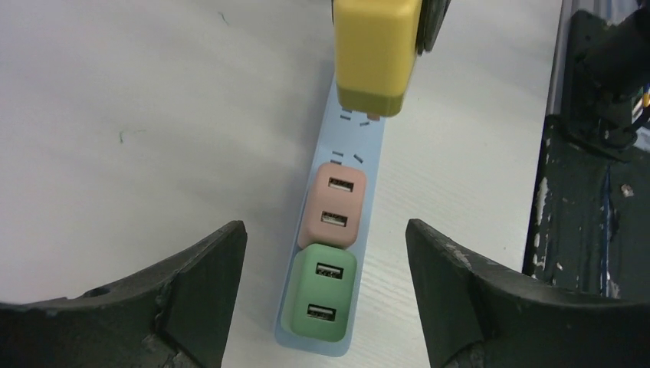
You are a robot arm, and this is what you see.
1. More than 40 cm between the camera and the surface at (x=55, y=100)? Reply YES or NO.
NO
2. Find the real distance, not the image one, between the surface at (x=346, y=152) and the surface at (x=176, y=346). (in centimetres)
16.3 cm
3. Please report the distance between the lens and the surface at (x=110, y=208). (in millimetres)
209 mm
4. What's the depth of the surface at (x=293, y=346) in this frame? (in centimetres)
18.0 cm
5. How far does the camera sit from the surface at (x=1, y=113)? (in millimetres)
218 mm
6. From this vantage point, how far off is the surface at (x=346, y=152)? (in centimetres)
22.3 cm
